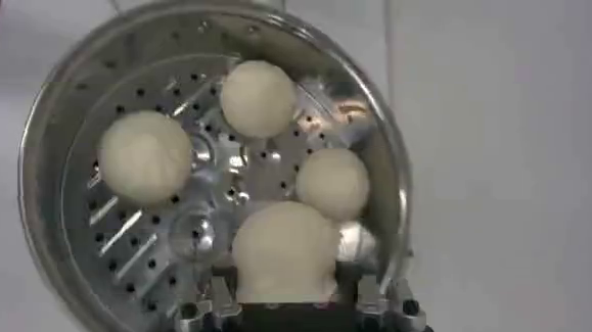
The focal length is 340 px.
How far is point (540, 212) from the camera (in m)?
0.58
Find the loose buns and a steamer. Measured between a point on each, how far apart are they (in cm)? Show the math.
Loose buns: at (144, 158), depth ~ 25.8 cm
Steamer: at (46, 133), depth ~ 22.0 cm
Difference across the image ~ 5.2 cm
Depth difference = 25.8 - 22.0 = 3.8 cm
Distance = sqrt(difference across the image**2 + depth difference**2) = sqrt(5.2**2 + 3.8**2) = 6.4 cm
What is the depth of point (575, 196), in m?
0.61
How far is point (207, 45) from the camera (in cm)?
31.9
